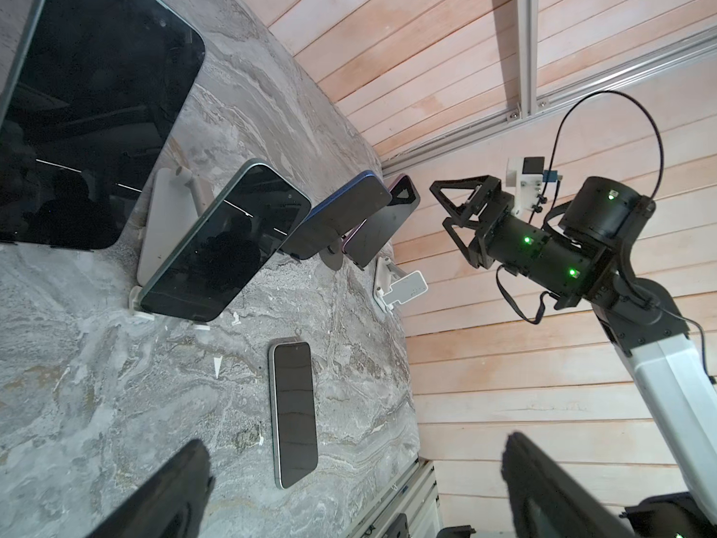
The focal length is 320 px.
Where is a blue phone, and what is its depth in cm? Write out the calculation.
Position in the image: (363, 196)
Edge pixels: (284, 252), (383, 182)
Span in the image = √((383 − 284)² + (252 − 182)²) = 121 px
Actual span ≈ 14.8 cm
Depth = focal length × actual span ÷ span in the image = 320 × 14.8 ÷ 121 = 39.1 cm
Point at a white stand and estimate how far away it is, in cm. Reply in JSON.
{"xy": [398, 286], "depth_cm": 66.7}
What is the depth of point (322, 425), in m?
0.44
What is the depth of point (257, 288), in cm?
38.4
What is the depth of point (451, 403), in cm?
79.0
